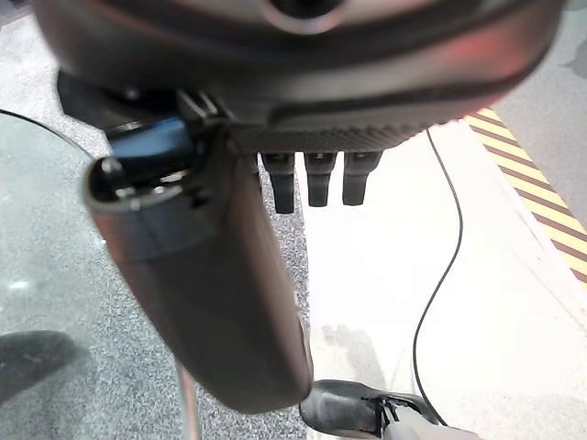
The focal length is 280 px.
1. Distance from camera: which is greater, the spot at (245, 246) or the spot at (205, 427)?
The farther one is the spot at (205, 427).
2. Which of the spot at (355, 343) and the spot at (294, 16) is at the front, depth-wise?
The spot at (294, 16), I think.
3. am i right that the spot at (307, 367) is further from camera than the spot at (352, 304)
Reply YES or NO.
NO.
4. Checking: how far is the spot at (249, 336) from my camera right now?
That's 6.7 centimetres.
